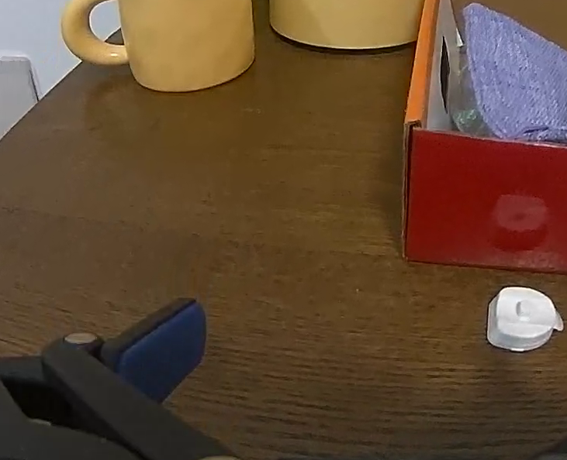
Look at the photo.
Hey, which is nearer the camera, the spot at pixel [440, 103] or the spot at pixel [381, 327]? The spot at pixel [381, 327].
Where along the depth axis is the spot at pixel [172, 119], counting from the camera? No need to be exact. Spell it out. Three hundred fifty-nine millimetres.
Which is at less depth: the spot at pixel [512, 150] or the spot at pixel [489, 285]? The spot at pixel [512, 150].
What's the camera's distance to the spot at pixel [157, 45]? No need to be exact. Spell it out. Three hundred sixty-one millimetres.
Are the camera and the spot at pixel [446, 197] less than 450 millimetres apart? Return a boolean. True
